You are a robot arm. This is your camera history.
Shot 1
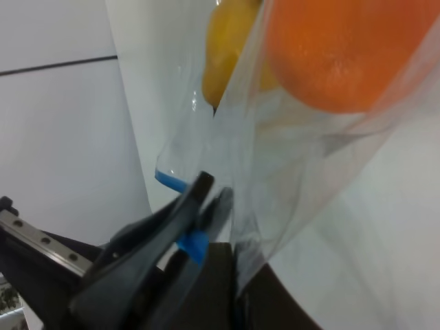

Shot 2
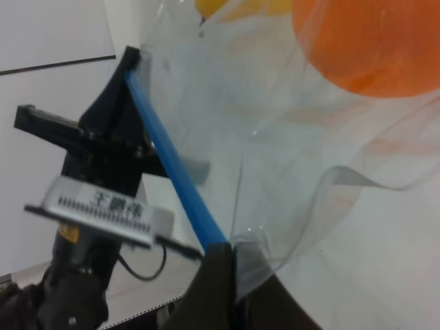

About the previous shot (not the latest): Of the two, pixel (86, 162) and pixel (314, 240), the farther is pixel (86, 162).
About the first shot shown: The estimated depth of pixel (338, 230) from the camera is 13 inches.
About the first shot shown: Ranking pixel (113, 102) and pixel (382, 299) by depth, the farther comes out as pixel (113, 102).
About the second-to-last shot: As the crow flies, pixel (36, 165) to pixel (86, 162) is 4 inches.
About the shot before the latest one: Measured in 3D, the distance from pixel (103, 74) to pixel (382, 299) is 27 inches.
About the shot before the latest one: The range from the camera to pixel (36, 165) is 33 inches.
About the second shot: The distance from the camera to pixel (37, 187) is 33 inches.
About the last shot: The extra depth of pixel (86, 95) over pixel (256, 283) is 29 inches.
